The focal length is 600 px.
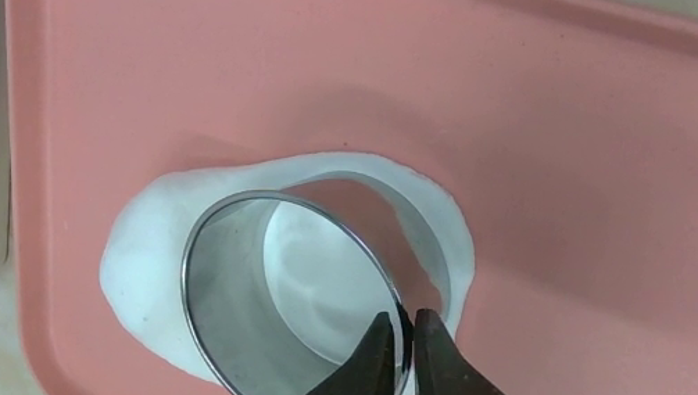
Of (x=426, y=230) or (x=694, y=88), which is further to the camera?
(x=426, y=230)

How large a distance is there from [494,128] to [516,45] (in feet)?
0.072

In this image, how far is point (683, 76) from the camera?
133 millimetres

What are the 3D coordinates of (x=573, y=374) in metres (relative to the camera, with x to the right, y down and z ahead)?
(0.064, 0.050, 0.162)

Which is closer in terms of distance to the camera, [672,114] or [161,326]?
[672,114]

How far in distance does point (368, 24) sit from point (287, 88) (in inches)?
1.34

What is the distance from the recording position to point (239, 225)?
181 mm

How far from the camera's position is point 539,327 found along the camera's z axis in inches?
6.47

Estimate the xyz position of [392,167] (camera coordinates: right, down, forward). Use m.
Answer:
(0.013, -0.009, 0.177)

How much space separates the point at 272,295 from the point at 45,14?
0.141 metres

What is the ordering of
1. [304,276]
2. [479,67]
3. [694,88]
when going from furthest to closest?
[304,276] > [479,67] > [694,88]

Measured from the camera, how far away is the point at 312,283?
18.8cm

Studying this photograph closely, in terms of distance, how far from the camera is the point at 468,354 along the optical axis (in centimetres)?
17.8

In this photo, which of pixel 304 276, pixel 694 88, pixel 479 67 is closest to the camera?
pixel 694 88

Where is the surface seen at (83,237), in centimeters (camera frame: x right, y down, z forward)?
(-11.0, 1.7, 26.2)

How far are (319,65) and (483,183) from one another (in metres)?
0.061

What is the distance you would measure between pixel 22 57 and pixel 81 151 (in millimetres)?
40

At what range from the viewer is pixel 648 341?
0.489 feet

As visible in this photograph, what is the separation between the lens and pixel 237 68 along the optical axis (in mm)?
201

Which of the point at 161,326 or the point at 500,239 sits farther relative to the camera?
the point at 161,326

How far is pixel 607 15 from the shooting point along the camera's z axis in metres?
0.139

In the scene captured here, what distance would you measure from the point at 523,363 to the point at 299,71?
4.36 inches

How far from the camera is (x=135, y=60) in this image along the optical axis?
0.734 feet
